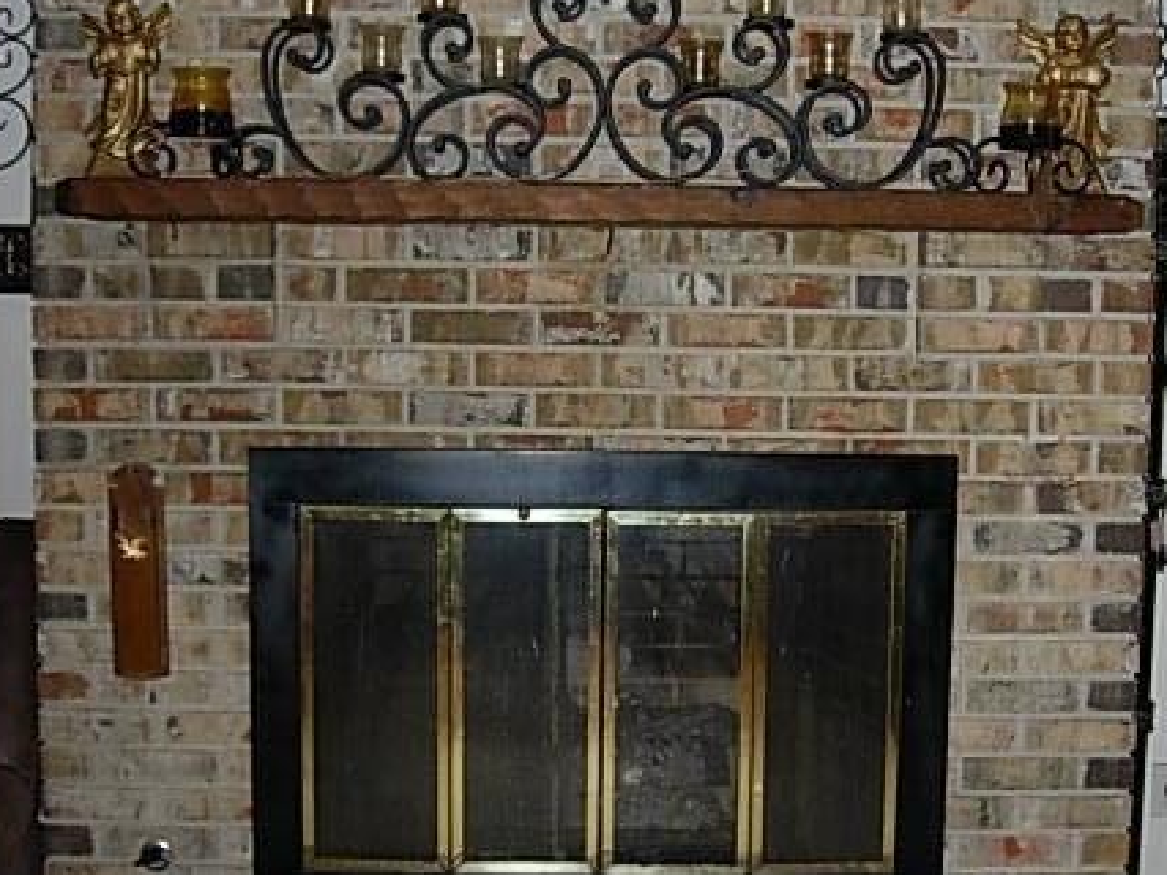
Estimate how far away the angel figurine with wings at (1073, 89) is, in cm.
281.6
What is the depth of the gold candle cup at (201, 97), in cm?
273.6
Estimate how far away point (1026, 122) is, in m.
2.814
